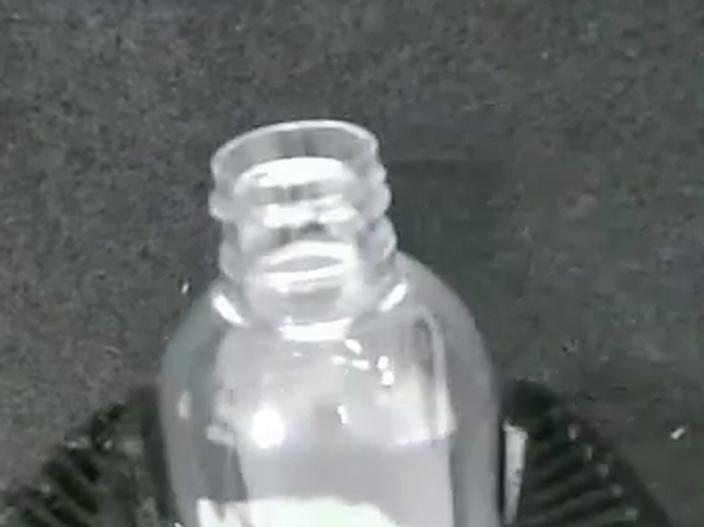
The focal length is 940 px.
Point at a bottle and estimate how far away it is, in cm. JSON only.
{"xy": [330, 411], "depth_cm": 11.3}
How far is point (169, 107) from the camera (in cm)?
12.4
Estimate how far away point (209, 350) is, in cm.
11.7
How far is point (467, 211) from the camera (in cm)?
12.3
